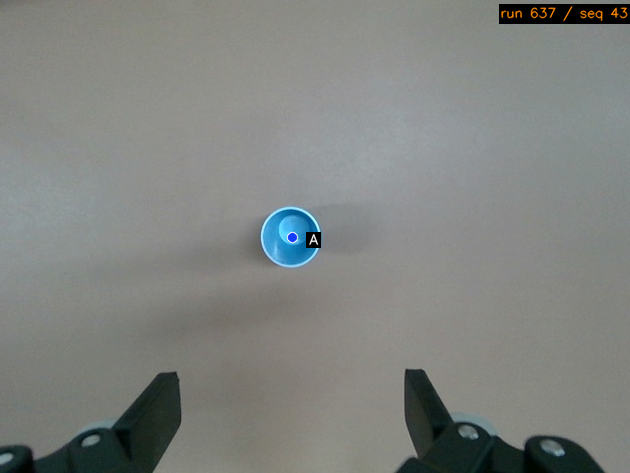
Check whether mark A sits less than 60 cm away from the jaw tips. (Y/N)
Y
